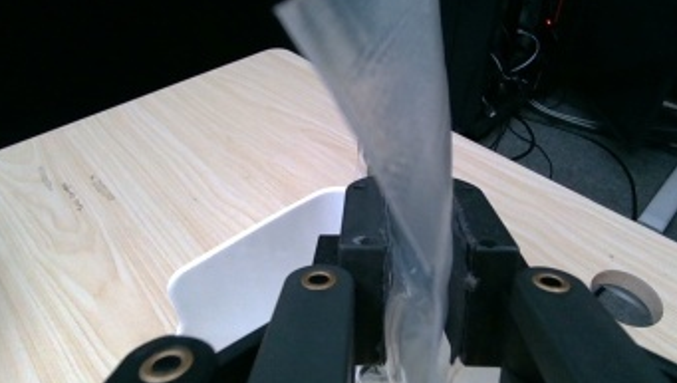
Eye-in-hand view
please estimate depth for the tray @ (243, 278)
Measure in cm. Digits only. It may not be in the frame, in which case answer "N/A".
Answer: 26.4
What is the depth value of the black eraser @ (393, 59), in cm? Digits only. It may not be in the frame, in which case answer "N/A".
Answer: N/A
